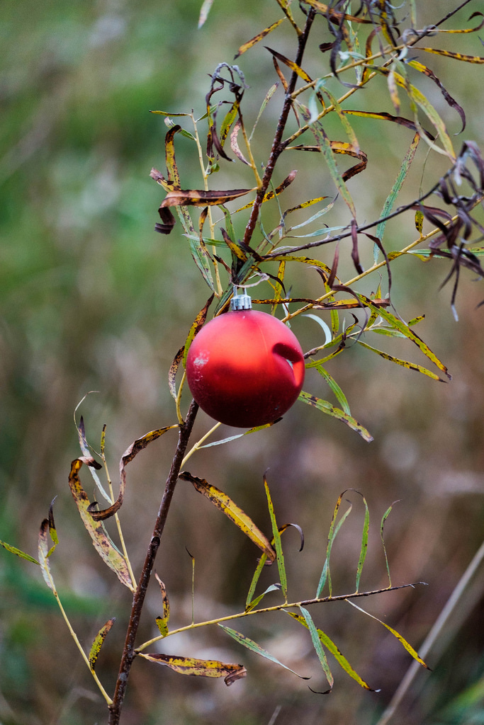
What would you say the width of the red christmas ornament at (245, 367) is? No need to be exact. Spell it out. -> six centimetres
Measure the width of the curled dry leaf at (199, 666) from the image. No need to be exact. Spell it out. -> one centimetre
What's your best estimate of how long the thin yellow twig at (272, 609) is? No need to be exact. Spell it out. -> sixteen centimetres
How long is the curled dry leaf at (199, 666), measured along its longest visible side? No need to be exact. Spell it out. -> six centimetres
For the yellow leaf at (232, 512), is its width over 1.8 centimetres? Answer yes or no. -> no
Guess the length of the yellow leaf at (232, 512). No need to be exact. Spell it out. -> six centimetres
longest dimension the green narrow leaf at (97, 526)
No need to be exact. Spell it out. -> eight centimetres
